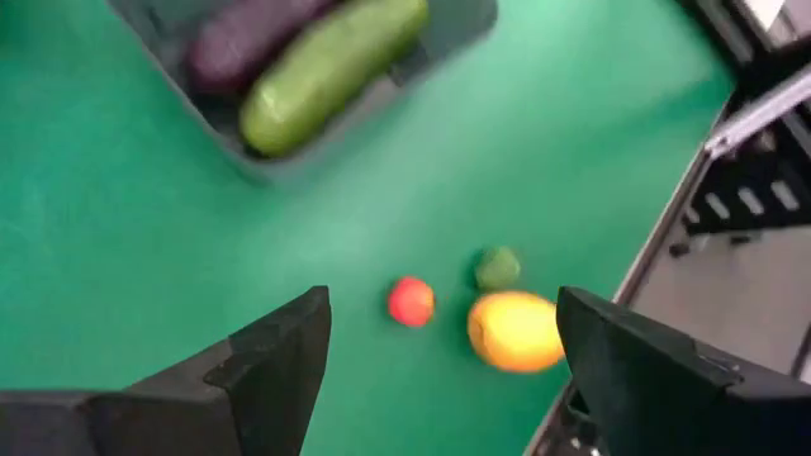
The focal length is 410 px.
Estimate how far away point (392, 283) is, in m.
0.30
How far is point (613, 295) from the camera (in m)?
0.38
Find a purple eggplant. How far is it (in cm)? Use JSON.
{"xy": [246, 36], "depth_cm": 24.1}
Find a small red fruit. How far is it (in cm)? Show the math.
Position in the image: (409, 298)
Endpoints: (402, 323), (423, 281)
Apparent size = √((423 - 402)² + (323 - 281)²) = 47 px
Physical size ≈ 3.1 cm
Depth = focal length × physical size / apparent size = 410 × 3.1 / 47 = 27.0 cm
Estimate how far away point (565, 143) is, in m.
0.38
